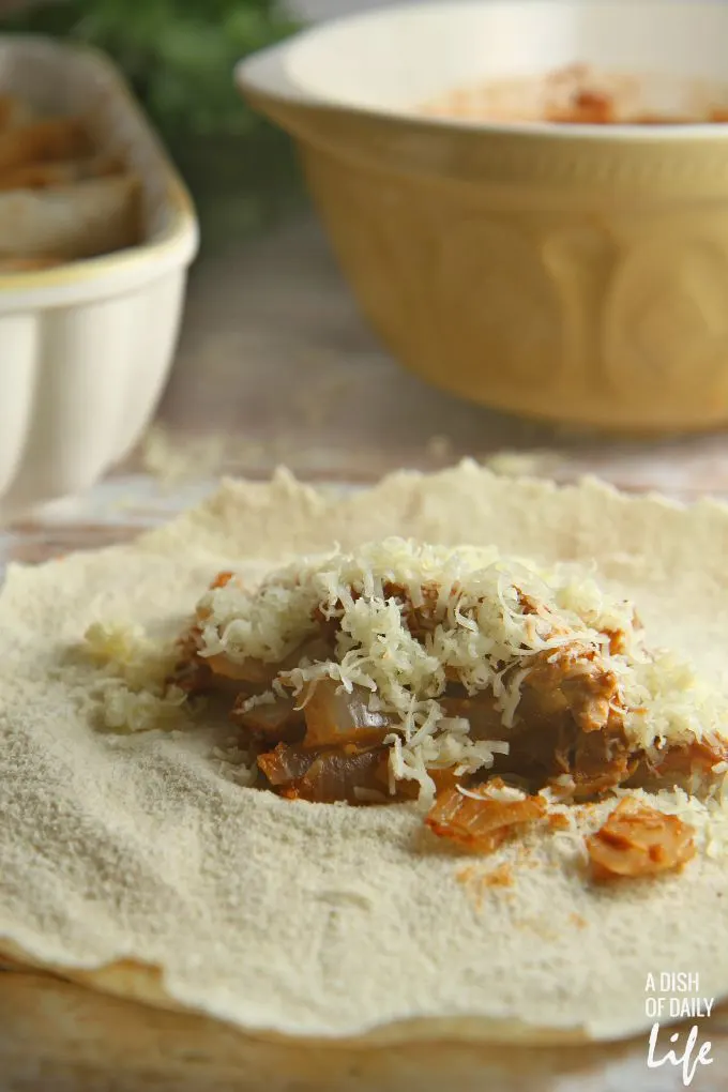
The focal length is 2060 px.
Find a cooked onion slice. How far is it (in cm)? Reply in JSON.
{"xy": [324, 772], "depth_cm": 48.6}
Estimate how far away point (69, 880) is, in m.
0.46
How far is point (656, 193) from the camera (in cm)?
62.2
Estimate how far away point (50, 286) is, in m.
0.61
